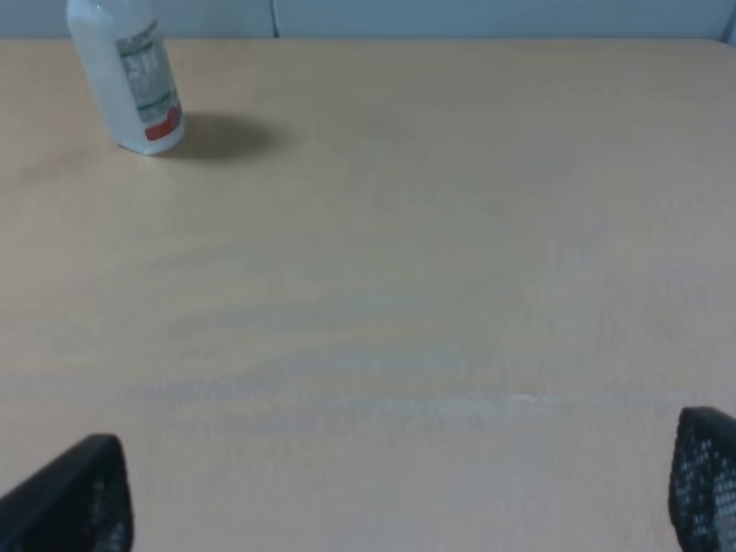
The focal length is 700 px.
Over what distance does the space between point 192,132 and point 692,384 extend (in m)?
0.394

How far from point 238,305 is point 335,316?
0.061 meters

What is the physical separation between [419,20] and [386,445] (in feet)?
1.340

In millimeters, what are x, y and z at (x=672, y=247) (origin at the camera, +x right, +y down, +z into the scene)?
(202, -19, 472)

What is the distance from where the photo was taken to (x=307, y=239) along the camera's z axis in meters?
0.475

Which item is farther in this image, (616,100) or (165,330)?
(616,100)

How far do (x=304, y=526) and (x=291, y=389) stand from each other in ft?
0.258

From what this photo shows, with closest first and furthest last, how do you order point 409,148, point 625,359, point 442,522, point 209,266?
point 442,522 < point 625,359 < point 209,266 < point 409,148

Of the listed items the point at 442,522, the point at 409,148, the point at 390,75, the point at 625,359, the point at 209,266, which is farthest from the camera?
the point at 390,75

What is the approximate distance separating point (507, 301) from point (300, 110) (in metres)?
0.244

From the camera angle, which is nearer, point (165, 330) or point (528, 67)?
point (165, 330)

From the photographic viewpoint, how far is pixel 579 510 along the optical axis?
354mm

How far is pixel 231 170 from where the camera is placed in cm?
52.2

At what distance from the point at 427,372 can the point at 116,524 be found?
31.9 cm

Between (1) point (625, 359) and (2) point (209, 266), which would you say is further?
(2) point (209, 266)

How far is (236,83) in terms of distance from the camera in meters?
0.593

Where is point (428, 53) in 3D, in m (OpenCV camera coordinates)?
(0.051, -0.198, 0.625)

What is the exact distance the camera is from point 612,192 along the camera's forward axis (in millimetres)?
508

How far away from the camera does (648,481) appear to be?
1.194 ft

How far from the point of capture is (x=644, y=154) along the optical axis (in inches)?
21.05

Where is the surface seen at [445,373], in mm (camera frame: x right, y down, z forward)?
(44, 56, 406)

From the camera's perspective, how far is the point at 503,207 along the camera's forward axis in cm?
49.6

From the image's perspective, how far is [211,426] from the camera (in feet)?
1.258
